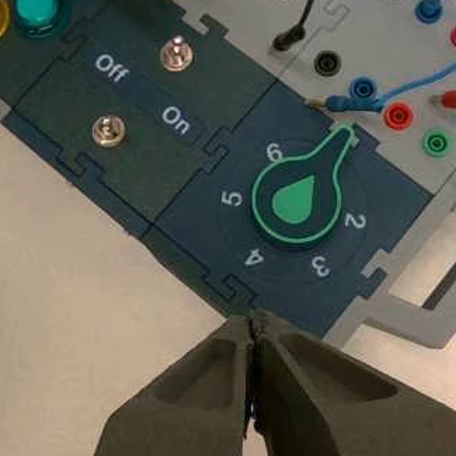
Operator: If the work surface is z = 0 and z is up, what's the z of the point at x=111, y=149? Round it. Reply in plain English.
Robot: The point at x=111, y=149 is 8 cm above the work surface.
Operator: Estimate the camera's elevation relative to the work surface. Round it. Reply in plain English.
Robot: The lens's height over the work surface is 38 cm.
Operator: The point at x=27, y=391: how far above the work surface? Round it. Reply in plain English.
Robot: Measured up from the work surface, the point at x=27, y=391 is at 0 cm.
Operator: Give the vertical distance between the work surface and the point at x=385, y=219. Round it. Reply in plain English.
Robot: Relative to the work surface, the height of the point at x=385, y=219 is 8 cm.
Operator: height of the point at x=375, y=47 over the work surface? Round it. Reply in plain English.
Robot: Relative to the work surface, the height of the point at x=375, y=47 is 8 cm.
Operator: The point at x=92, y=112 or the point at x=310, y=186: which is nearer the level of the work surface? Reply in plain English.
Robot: Of the point at x=92, y=112 and the point at x=310, y=186, the point at x=92, y=112 is lower.
